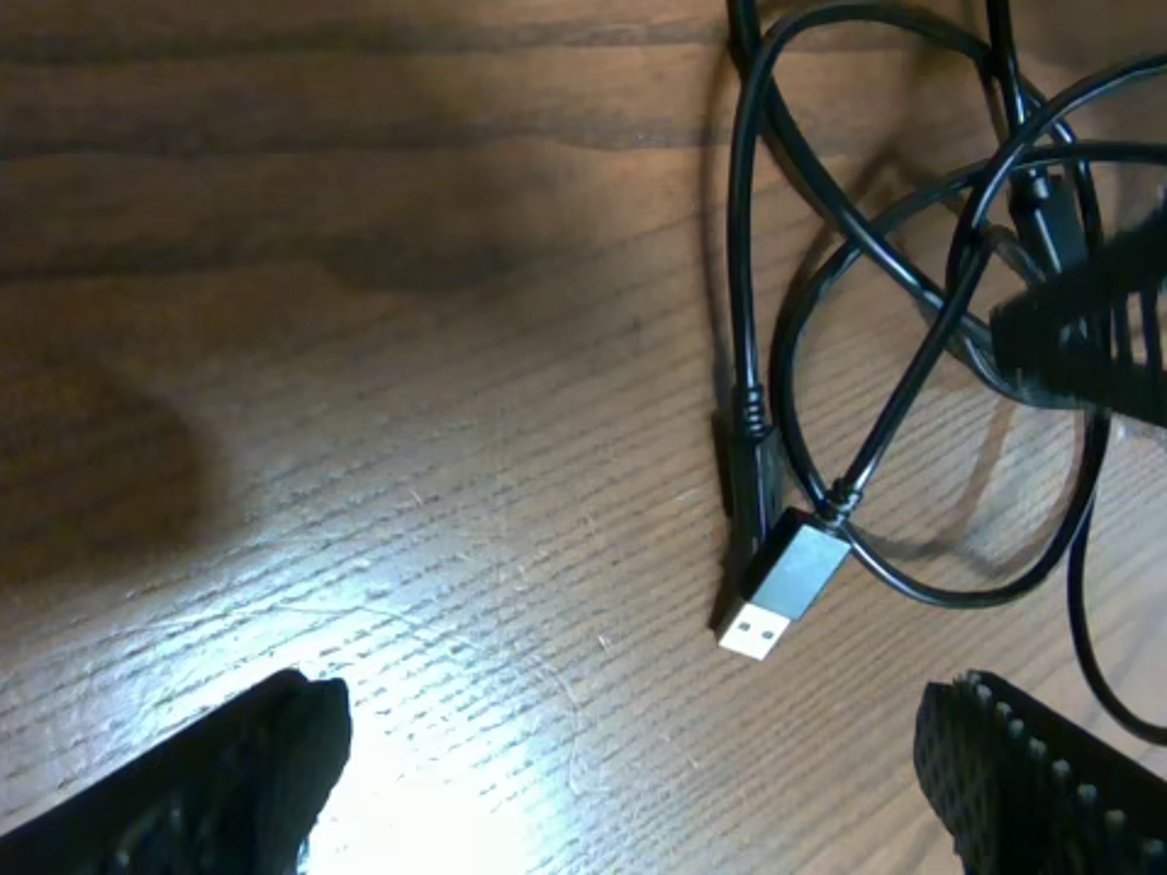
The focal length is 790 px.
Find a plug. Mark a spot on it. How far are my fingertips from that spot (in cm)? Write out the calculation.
Where the fingertips would meet: pixel (631, 718), depth ≈ 9.5 cm
Plug: pixel (805, 554), depth ≈ 16.5 cm
Forward = object depth - fingertip depth = 16.5 - 9.5 = 7.0 cm
Right of the fingertips ≈ 3.5 cm
Down from the fingertips ≈ -1.0 cm
Straight-line distance = sqrt(forward^2 + right^2 + down^2) = sqrt(7.0^2 + 3.5^2 + (-1.0)^2) = 7.9 cm
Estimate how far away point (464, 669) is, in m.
0.141
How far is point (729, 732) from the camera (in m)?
0.178
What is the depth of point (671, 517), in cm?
16.1
